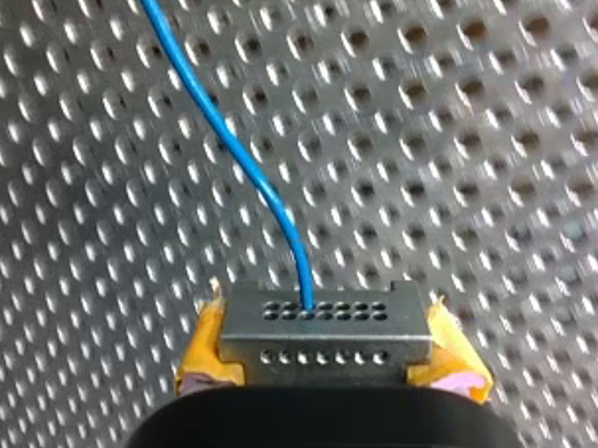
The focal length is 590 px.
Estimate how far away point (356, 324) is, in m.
0.125
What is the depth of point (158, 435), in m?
0.083
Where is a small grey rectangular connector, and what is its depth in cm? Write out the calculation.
Location: (352, 342)
Endpoints: (222, 333), (429, 333)
Size in pixels = 429 − 222 = 207 px
Actual size ≈ 4.3 cm
Depth = focal length × actual size ÷ size in pixels = 590 × 4.3 ÷ 207 = 12.3 cm
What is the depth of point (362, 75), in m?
0.218
